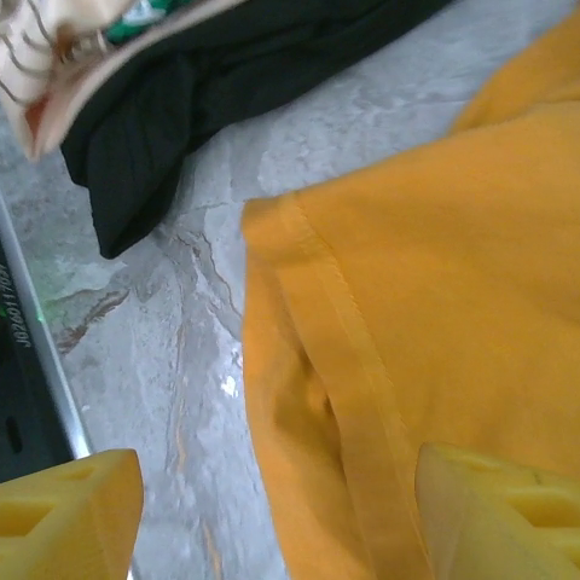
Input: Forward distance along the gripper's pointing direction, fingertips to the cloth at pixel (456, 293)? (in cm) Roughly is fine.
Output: Along where the gripper points, the separation between its tips and the cloth at pixel (456, 293) is 5 centimeters.
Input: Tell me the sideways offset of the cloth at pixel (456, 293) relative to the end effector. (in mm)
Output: Centering the tool tip on the cloth at pixel (456, 293) calls for a sideways translation of 51 millimeters to the right.
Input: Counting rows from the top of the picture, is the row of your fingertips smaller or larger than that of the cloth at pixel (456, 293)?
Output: The row number is larger for the fingertips.
